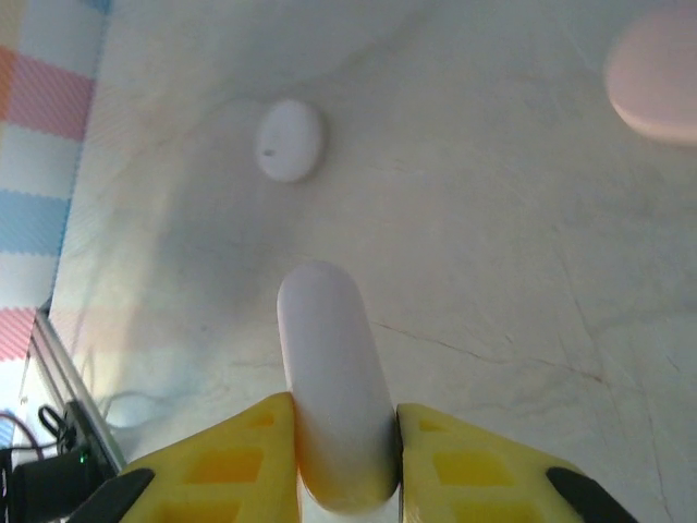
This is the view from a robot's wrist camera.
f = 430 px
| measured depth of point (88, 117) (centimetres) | 55 |
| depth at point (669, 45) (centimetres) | 13 |
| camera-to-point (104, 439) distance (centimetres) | 44 |
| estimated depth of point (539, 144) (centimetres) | 18 |
